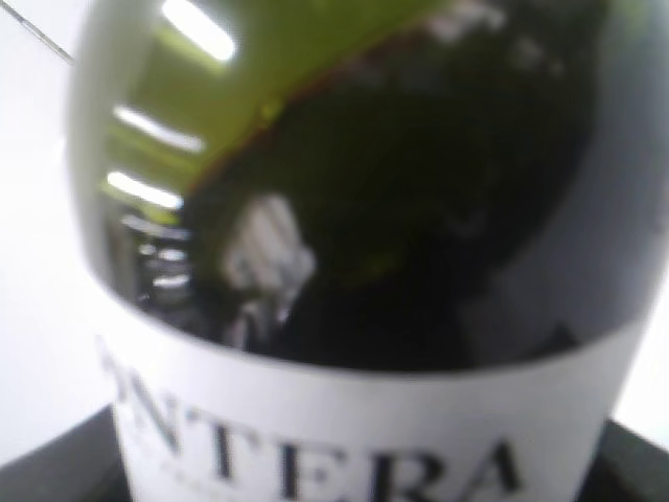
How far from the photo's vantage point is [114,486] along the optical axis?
67mm

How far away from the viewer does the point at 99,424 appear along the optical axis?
8.3 cm

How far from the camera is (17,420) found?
0.38 metres

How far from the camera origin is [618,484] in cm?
6.4

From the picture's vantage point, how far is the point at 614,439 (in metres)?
0.08

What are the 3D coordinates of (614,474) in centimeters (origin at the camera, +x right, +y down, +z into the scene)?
(3.6, 3.1, 6.7)

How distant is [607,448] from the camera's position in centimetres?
7.4

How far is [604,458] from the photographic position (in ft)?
0.23

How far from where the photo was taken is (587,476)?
0.07m

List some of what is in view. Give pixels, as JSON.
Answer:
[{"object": "red wine", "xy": [418, 209]}]
